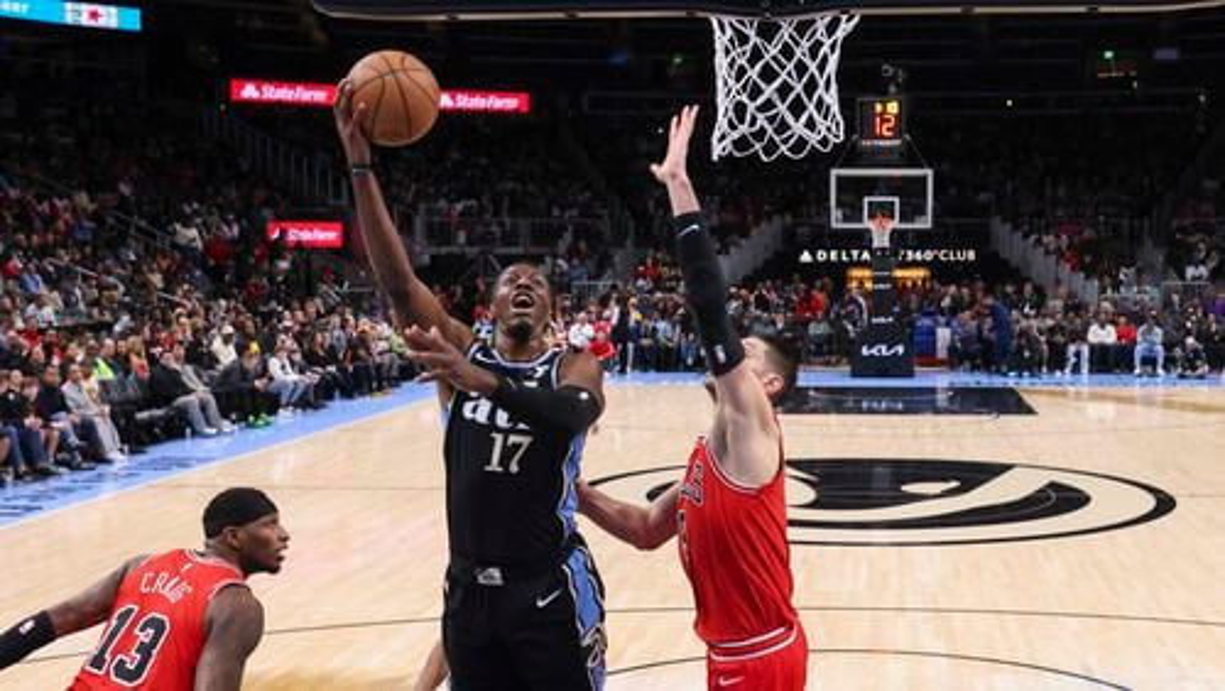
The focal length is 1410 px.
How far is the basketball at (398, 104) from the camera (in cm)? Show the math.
Endpoints: (391, 49), (391, 147)
Physical size ≈ 28.0 cm
Size in the image = 147 − 49 = 98 px
Depth = focal length × physical size / size in the image = 1410 × 28.0 / 98 = 402.9 cm
